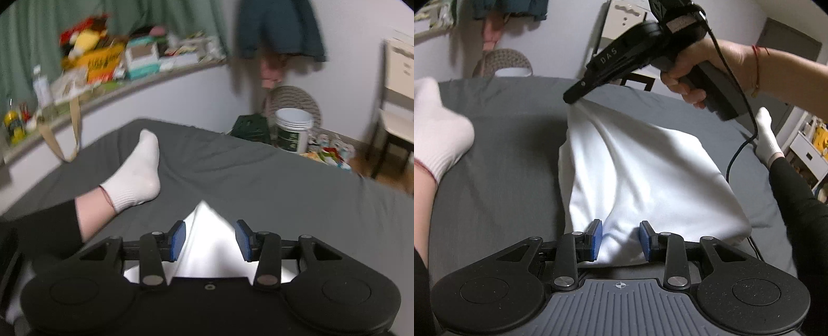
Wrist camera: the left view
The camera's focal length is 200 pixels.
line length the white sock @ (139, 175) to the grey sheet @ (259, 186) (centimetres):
23.6
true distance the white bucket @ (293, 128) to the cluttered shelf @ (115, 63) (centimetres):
108.5
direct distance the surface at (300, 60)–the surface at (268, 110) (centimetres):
47.2
